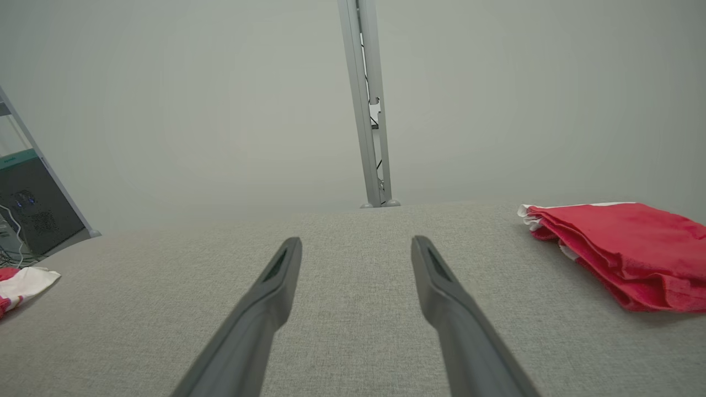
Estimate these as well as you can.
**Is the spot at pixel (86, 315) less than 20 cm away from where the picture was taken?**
no

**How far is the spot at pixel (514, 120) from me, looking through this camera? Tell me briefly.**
60.1 cm from the camera.

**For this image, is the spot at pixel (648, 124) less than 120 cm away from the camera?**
yes

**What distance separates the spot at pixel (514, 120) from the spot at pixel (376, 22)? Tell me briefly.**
Around 36.8 cm, point to point.

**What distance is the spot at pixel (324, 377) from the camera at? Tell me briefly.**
Somewhere near 19.4 cm.

